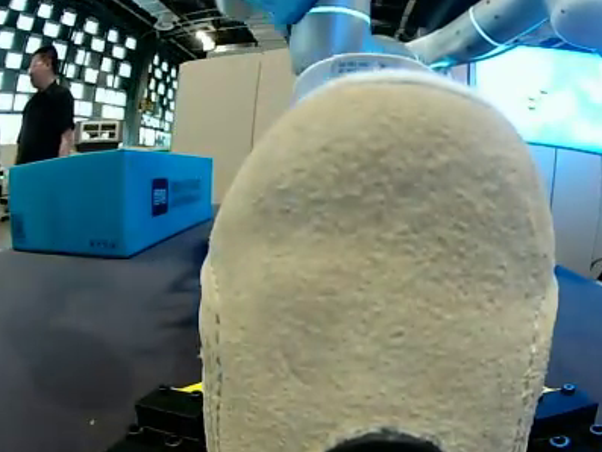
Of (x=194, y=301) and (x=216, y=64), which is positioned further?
(x=216, y=64)

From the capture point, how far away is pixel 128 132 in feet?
18.010

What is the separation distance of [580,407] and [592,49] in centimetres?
55.2

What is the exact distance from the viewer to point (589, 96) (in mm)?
1161

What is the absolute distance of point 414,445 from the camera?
3.6 cm

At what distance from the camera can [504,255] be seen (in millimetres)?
43

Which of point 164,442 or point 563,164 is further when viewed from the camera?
point 563,164

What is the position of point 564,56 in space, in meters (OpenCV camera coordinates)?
(1.478, -1.081, 1.225)

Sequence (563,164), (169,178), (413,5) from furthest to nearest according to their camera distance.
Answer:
(413,5) > (563,164) > (169,178)

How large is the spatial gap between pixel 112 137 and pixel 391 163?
404.3cm

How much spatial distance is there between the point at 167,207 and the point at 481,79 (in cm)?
195.1

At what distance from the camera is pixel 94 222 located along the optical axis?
37.8 cm

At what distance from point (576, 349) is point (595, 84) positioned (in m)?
1.966

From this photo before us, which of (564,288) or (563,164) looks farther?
(563,164)

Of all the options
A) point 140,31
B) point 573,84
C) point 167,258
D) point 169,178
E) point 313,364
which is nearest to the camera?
point 313,364

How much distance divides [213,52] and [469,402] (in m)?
7.169

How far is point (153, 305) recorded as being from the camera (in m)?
0.251

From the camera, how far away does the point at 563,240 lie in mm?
1895

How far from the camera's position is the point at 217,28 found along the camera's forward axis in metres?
5.323

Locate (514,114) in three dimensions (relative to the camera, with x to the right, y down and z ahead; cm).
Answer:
(121.8, -69.9, 150.7)

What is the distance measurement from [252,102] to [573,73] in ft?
7.487

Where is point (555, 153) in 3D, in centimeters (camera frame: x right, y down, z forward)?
(190.9, -61.3, 185.0)

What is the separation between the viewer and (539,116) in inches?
55.17
